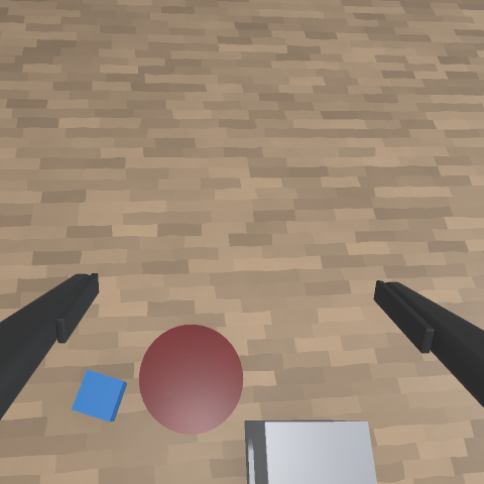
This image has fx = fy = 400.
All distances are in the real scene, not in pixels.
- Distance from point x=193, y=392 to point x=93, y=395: 0.084 m
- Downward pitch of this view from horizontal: 65 degrees
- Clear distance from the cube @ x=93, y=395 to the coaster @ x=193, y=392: 0.010 m
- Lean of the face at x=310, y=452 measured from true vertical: 90 degrees
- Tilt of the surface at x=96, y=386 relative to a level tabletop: 0 degrees
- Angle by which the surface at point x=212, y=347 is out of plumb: 90 degrees
